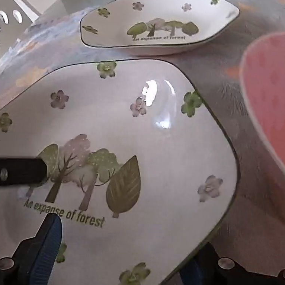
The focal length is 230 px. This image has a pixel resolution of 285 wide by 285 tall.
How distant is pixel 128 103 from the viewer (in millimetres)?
161

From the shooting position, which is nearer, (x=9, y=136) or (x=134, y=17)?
(x=9, y=136)

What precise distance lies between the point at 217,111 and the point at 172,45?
2.86 inches

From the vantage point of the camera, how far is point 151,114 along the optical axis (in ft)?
0.495

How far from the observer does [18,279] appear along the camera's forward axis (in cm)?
6.1

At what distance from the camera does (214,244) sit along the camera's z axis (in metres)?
0.109

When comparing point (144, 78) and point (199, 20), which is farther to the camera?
point (199, 20)

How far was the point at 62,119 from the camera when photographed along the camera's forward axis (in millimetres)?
172

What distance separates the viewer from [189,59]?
217 mm

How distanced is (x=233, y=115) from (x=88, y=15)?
0.229 meters

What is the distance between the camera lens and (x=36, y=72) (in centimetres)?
27.1

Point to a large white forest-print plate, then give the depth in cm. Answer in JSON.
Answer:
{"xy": [108, 179], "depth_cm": 13.6}

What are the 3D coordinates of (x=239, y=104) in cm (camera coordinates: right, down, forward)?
(7.7, -3.1, 16.8)

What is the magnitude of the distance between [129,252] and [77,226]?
3.6cm

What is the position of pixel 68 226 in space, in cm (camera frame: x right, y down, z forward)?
(-4.2, 4.8, 12.1)

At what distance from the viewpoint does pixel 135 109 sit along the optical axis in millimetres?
158

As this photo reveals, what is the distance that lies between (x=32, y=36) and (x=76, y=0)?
22.1cm

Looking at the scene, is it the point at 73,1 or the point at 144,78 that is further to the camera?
the point at 73,1
